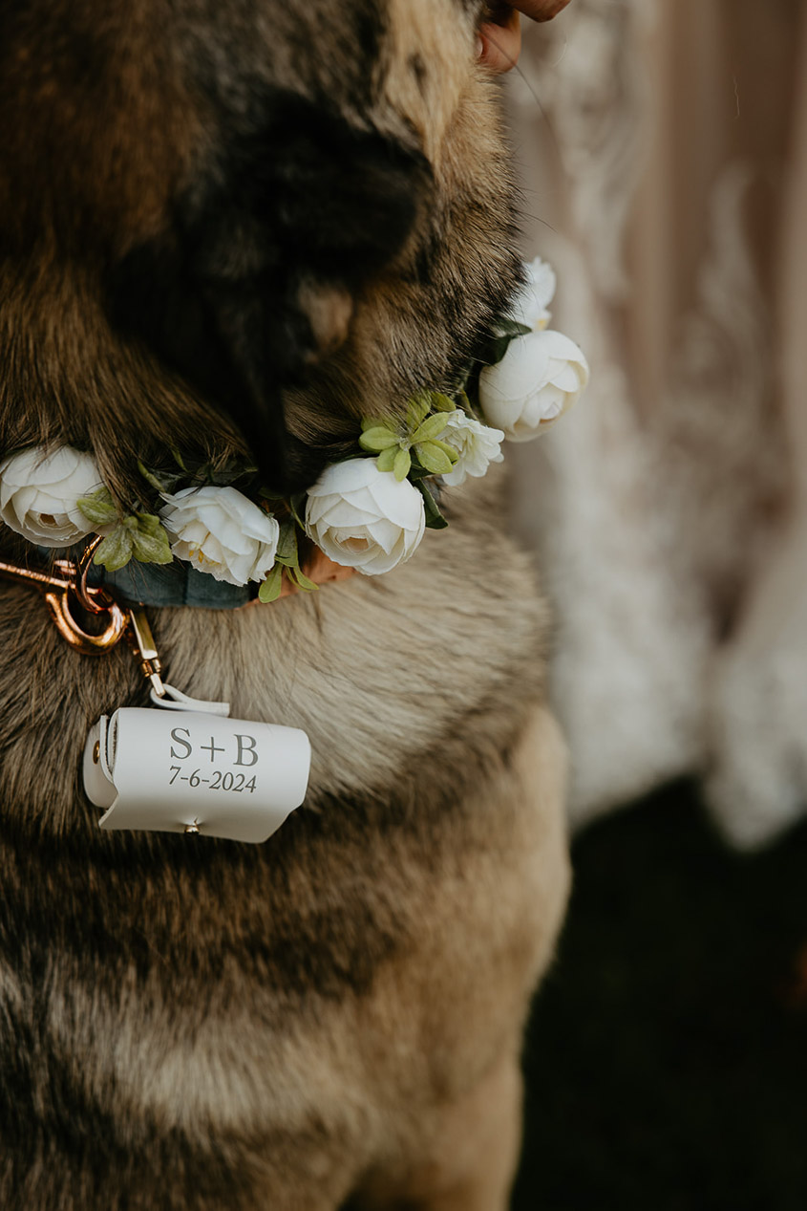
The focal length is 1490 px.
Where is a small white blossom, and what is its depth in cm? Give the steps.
Position in the image: (364, 516)
Edges: (309, 488), (417, 545)
Size in the image = √((417 - 309)² + (545 - 488)²) = 122 px
True size ≈ 3.6 cm
Depth = focal length · true size / size in the image = 1490 · 3.6 / 122 = 44.0 cm
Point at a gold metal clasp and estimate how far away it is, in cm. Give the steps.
Position in the image: (145, 649)
Edges: (133, 609), (159, 697)
Size in the image = √((159 - 133)² + (697 - 609)²) = 92 px
True size ≈ 2.8 cm
Depth = focal length · true size / size in the image = 1490 · 2.8 / 92 = 45.3 cm
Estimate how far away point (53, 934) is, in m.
0.469
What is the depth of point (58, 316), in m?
0.411
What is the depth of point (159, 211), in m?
0.384
